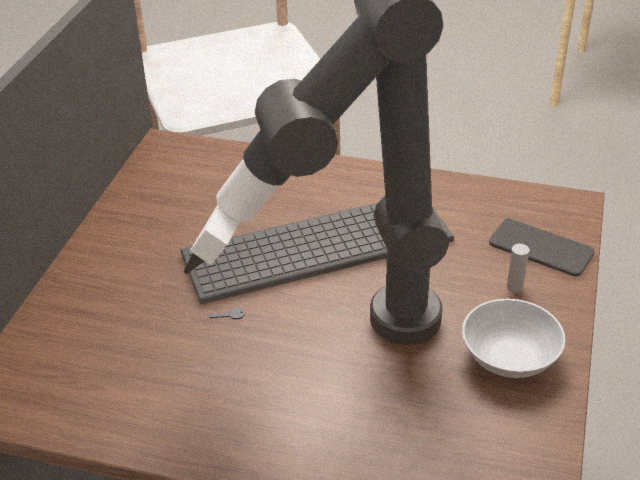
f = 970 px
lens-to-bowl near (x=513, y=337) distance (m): 1.44
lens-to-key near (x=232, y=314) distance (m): 1.49
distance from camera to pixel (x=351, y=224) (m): 1.64
